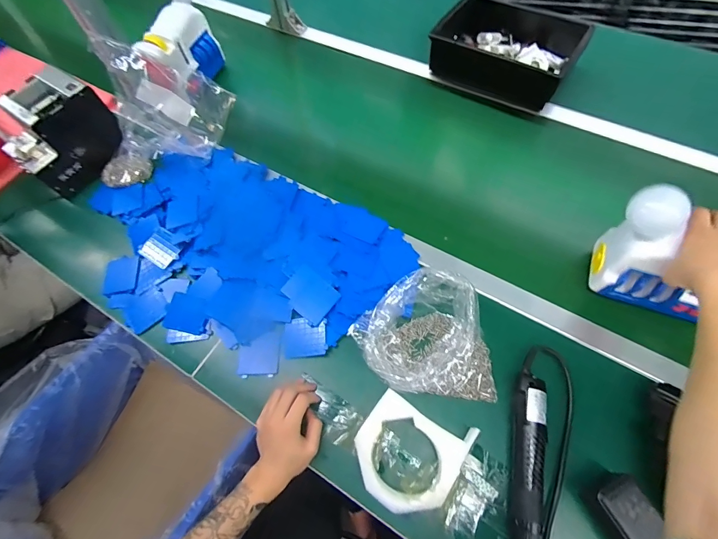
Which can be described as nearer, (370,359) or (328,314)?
(370,359)

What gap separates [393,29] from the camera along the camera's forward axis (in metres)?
1.209

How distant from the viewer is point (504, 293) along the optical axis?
2.429 ft

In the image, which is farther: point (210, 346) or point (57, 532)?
point (57, 532)

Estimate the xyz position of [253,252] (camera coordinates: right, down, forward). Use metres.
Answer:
(-0.176, -0.029, 0.604)

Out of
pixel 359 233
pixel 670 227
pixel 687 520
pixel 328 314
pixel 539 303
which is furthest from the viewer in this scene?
pixel 539 303

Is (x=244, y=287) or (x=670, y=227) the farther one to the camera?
(x=244, y=287)

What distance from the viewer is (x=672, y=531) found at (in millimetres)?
273

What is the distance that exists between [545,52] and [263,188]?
67.5 cm

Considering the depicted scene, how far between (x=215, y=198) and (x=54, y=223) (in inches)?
14.22

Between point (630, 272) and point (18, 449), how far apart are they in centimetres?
107.9

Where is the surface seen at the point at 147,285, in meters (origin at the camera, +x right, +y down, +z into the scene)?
(-0.360, 0.027, 0.611)

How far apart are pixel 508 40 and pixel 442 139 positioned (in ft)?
2.793

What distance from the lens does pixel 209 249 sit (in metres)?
0.613

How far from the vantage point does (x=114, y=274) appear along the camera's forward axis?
0.626 m

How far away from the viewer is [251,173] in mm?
695

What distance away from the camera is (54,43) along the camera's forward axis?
1.754 meters

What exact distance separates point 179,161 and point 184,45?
254 mm

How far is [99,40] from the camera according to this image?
1.900 feet

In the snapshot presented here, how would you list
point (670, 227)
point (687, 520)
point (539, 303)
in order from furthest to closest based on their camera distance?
point (539, 303) → point (670, 227) → point (687, 520)

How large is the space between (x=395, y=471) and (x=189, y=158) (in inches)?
26.51

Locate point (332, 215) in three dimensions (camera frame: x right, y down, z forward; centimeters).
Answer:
(-4.8, -9.8, 65.1)

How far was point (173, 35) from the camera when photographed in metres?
0.723
